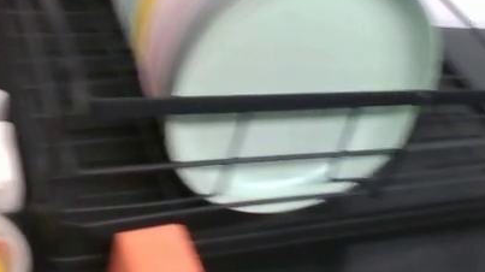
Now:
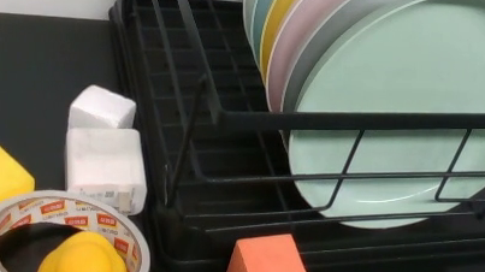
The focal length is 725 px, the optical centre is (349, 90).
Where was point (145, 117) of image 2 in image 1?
[15, 107]
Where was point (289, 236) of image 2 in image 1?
[176, 226]
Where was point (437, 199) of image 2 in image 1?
[330, 179]
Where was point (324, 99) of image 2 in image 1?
[203, 81]
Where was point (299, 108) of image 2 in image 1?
[176, 92]
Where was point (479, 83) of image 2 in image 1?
[366, 60]
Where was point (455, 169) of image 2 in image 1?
[347, 148]
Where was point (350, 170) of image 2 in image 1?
[237, 154]
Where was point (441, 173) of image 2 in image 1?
[332, 153]
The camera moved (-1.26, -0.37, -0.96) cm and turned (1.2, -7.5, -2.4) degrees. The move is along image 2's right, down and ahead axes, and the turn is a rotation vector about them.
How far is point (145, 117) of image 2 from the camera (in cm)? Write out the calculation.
In image 1: (15, 107)
Lens distortion: small
Without the rotation = (15, 107) rotated by (-1.2, 7.5, 2.4) degrees = (123, 110)
Shift in x = 123 − 145 = -22 px
Pixels from centre = 123 − 349 = -226 px
Depth = (focal length × move right − pixels from centre × move ahead) ÷ shift = (725 × (-1.26) − (-226) × (-0.96)) ÷ (-22) = (-913.5 − 216.96) ÷ (-22) = -1130.46 ÷ (-22) = 51.4 cm
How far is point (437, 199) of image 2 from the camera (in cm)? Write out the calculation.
In image 1: (330, 179)
Lens distortion: small
Without the rotation = (330, 179) rotated by (-1.2, 7.5, 2.4) degrees = (421, 196)
Shift in x = 421 − 437 = -16 px
Pixels from centre = 421 − 349 = 72 px
Depth = (focal length × move right − pixels from centre × move ahead) ÷ shift = (725 × (-1.26) − 72 × (-0.96)) ÷ (-16) = (-913.5 − (-69.12)) ÷ (-16) = -844.38 ÷ (-16) = 52.8 cm
